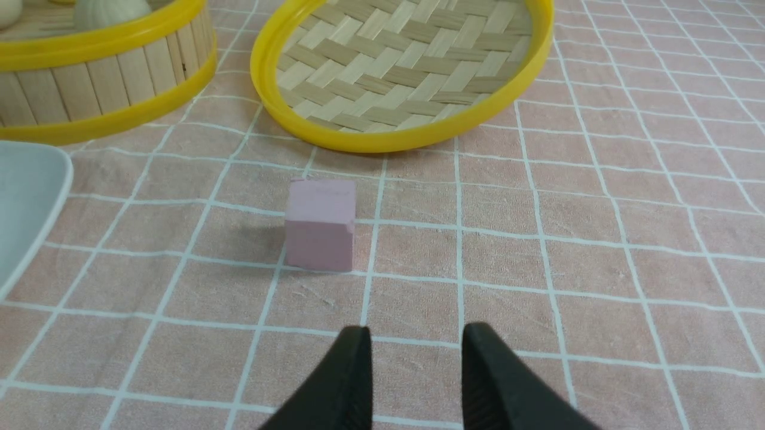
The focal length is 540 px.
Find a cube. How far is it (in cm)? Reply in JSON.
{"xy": [320, 223], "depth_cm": 26.3}
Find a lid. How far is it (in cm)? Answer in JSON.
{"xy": [406, 66], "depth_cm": 41.2}
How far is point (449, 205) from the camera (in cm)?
32.8
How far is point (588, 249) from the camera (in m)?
0.308
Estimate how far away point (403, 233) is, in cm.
30.8
